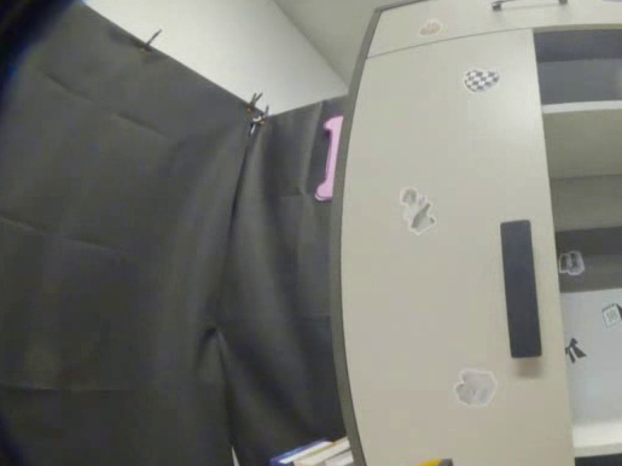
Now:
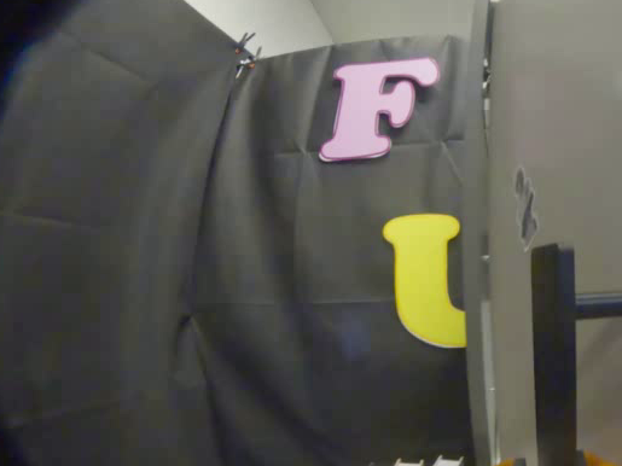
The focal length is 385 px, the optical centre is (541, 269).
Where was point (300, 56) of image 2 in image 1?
[299, 111]
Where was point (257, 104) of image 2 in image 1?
[267, 155]
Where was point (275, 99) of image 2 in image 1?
[281, 150]
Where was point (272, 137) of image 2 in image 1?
[279, 182]
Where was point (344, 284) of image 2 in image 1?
hidden
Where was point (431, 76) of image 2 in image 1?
hidden
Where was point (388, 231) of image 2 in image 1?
hidden
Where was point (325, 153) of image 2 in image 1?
[319, 194]
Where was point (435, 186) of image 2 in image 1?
hidden
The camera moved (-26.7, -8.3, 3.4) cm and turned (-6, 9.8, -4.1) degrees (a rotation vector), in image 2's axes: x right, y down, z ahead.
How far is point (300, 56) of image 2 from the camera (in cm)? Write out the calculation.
In image 1: (299, 111)
Lens distortion: too large to triangulate
Depth by eye ~ 81.4 cm
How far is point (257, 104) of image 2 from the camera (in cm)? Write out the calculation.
In image 1: (267, 155)
Lens distortion: too large to triangulate
Depth by eye ~ 76.7 cm
